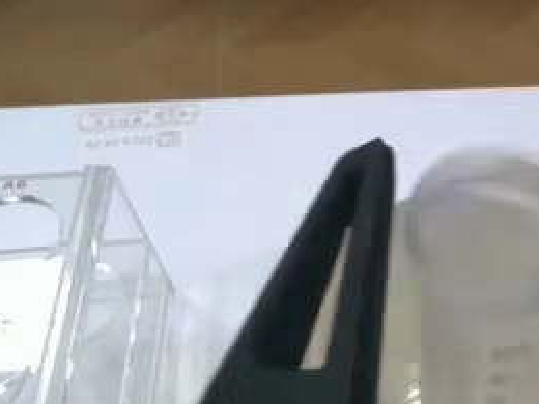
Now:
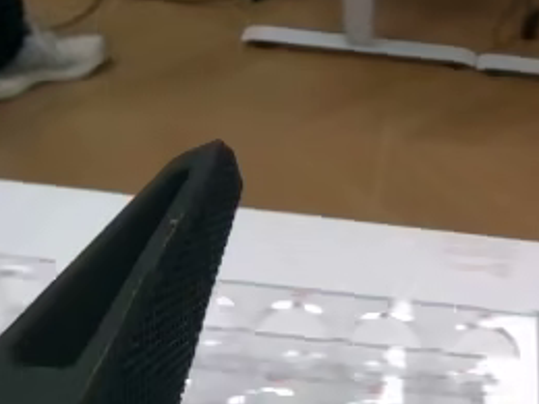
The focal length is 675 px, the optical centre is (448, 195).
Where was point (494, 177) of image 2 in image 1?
[341, 70]
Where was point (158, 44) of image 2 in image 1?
out of view
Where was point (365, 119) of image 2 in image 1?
[192, 28]
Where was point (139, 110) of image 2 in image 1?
out of view
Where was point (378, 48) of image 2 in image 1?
out of view
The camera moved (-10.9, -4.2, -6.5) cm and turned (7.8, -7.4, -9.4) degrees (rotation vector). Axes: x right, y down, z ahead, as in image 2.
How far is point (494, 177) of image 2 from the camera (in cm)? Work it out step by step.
Same point in image 1: (341, 70)
Lens distortion: small
With the camera's turn undone = (341, 70) rotated by (-7.8, 7.4, 9.4) degrees = (444, 156)
Parallax in x = 444 − 494 = -50 px
Pixels from centre = 444 − 448 = -4 px
Depth = (focal length × move right − pixels from centre × move ahead) ÷ parallax = (675 × (-10.9) − (-4) × (-6.5)) ÷ (-50) = (-7357.5 − 26) ÷ (-50) = -7383.5 ÷ (-50) = 147.7 cm
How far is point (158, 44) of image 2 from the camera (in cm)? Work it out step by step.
Same point in image 1: out of view, so can't triangulate
Depth ≈ 168.5 cm
